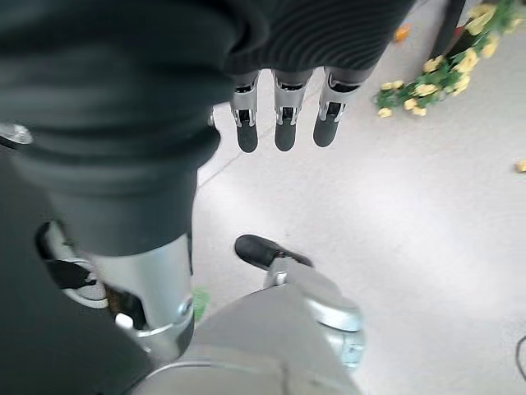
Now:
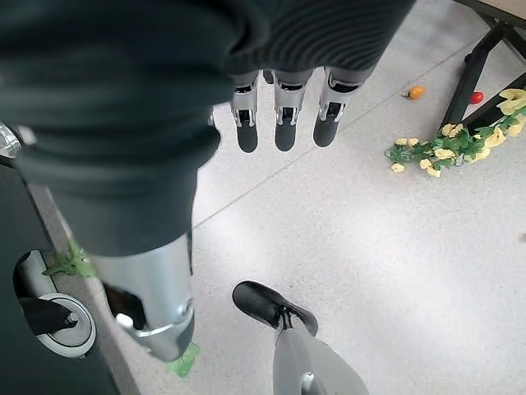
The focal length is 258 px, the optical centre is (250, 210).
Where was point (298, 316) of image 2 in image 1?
[295, 260]
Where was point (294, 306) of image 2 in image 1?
[290, 252]
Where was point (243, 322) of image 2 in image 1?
[246, 270]
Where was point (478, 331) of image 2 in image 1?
[470, 260]
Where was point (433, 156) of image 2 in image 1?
[418, 95]
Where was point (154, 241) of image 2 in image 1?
on the gripper
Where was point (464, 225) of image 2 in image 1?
[454, 162]
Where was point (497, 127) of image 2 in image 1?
[470, 49]
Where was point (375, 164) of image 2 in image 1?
[362, 112]
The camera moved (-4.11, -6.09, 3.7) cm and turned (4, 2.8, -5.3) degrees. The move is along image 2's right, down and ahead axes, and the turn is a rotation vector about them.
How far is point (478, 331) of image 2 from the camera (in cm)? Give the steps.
Match in image 1: (470, 260)
Lens distortion: small
Without the rotation = (470, 260) rotated by (-4, -2.8, 5.3) degrees = (447, 296)
Parallax in y = 296 − 331 = -35 px
Pixels from centre = 296 − 210 = 86 px
Depth = (focal length × move down − pixels from centre × move ahead) / parallax = (258 × (-6.09) − 86 × 3.7) / (-35) = (-1571.22 − 318.2) / (-35) = -1889.42 / (-35) = 54.0 cm
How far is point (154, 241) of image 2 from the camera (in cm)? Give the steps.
Match in image 1: it moves with the camera, so can't triangulate
Estimated depth ≈ 6.3 cm
